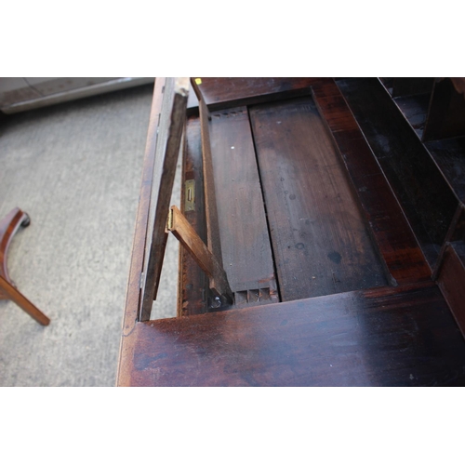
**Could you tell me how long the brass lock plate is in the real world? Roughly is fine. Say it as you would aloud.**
three inches

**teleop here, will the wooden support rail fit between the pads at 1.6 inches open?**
yes

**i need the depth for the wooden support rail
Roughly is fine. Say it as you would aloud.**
thirty-nine inches

